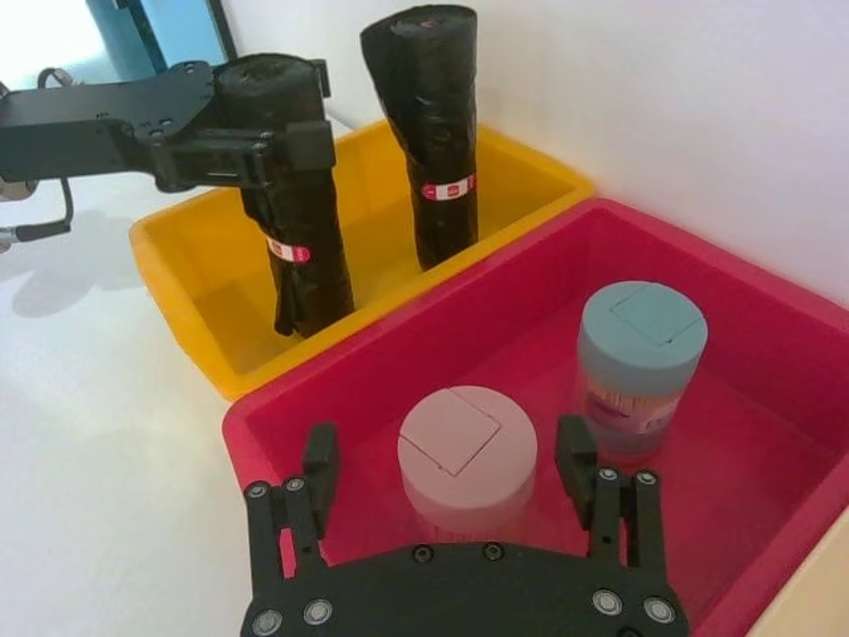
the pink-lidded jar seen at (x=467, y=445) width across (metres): 0.048
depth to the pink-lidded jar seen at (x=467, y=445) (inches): 7.3
